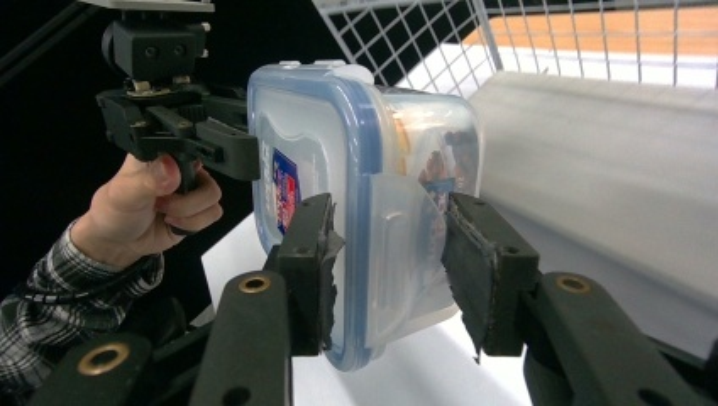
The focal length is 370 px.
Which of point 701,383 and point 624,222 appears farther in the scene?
point 624,222

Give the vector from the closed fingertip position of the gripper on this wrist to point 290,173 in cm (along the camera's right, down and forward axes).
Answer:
(-3.9, -2.0, 5.2)

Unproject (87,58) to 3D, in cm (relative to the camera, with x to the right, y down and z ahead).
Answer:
(-62.6, -33.4, 84.3)

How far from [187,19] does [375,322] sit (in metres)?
0.227

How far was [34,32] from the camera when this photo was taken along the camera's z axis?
0.786m

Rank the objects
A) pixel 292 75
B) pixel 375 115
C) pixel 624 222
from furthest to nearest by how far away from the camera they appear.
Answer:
1. pixel 624 222
2. pixel 292 75
3. pixel 375 115

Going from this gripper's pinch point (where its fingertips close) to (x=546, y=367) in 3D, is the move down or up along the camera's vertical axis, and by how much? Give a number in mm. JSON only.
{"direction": "down", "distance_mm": 24}

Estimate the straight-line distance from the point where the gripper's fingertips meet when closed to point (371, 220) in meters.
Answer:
0.020

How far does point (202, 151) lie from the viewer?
7.53 inches

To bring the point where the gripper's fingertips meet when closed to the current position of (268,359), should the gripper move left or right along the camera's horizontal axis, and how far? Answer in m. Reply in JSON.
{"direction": "left", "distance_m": 0.021}

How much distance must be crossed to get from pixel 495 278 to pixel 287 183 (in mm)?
116

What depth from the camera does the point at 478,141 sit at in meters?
0.119

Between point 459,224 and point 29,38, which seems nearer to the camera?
point 459,224

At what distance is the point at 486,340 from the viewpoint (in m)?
0.078

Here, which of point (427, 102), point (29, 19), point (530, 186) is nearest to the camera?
point (427, 102)

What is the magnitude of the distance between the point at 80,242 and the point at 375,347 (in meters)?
0.275

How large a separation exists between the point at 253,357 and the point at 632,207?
0.910 feet

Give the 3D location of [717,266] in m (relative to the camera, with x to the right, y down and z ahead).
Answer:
(0.196, 0.035, 0.200)

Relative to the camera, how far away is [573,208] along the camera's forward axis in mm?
267

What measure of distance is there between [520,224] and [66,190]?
1109 millimetres

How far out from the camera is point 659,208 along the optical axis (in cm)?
23.5

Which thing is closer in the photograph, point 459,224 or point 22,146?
point 459,224

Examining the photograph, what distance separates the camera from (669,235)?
22.2 centimetres

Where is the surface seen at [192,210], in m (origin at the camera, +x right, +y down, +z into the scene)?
(-0.117, 0.006, 0.260)

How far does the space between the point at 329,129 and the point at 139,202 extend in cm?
18.6

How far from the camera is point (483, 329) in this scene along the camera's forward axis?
0.079 metres

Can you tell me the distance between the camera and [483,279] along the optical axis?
78 mm
